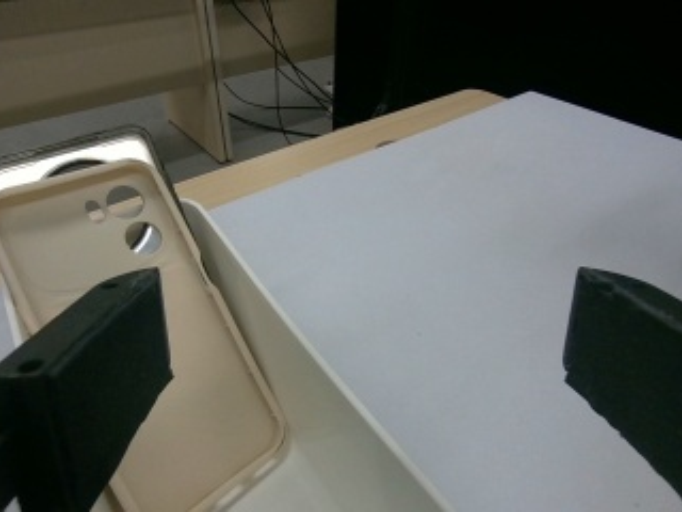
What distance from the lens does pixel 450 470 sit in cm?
23.7

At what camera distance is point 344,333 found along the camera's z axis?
306mm

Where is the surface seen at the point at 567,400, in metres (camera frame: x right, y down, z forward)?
(0.133, 0.084, 0.272)

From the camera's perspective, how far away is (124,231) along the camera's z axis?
9.17 inches

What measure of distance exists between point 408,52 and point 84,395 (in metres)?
1.522

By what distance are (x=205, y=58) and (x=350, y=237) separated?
143.9 centimetres

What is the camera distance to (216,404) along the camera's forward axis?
23.2 cm

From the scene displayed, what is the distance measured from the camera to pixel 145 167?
23.5 centimetres

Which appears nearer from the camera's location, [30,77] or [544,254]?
[544,254]

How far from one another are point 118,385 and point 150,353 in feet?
0.040

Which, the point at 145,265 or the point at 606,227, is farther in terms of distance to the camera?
the point at 606,227

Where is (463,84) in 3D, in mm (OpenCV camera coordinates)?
(368, -517, 1398)

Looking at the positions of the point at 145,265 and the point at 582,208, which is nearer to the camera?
the point at 145,265

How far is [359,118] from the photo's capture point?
165.7cm

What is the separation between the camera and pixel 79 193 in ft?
0.725

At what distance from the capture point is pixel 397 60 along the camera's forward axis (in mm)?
1466

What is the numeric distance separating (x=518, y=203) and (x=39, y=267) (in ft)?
1.253

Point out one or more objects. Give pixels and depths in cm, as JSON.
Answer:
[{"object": "beige phone case", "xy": [199, 370], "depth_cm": 23.4}]
